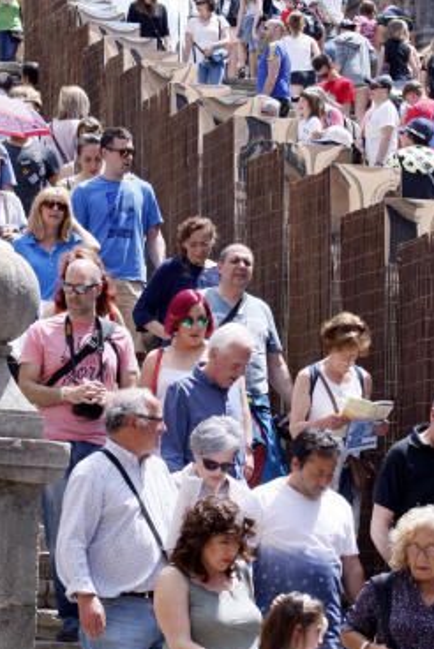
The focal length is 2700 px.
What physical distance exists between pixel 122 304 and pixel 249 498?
4.51 m

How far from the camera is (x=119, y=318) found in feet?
40.3

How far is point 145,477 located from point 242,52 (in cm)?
1621

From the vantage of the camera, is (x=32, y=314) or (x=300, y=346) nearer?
(x=32, y=314)

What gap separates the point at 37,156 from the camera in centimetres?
1727

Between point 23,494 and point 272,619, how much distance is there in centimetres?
104

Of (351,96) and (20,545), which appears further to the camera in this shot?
(351,96)

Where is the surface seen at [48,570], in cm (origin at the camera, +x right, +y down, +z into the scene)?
(-73, 107, 1173)

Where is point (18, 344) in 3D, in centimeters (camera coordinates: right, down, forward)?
(-89, 9, 1213)

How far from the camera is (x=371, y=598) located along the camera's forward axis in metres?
10.0

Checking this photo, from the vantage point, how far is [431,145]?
19.6 metres

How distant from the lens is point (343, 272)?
14.1m

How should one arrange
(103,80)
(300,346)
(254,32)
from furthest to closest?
1. (254,32)
2. (103,80)
3. (300,346)

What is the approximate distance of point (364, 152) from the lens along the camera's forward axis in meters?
20.4

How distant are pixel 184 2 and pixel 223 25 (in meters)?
4.09

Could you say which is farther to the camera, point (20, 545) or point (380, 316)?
point (380, 316)

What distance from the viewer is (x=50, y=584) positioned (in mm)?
11786

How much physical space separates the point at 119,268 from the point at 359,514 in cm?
284

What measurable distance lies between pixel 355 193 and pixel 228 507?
18.2 feet

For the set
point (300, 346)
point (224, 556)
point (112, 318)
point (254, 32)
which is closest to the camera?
point (224, 556)

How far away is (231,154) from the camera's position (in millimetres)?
16480

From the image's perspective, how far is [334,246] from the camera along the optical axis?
14340mm

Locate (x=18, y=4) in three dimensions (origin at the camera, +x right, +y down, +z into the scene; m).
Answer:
(-1.89, -3.05, 25.57)
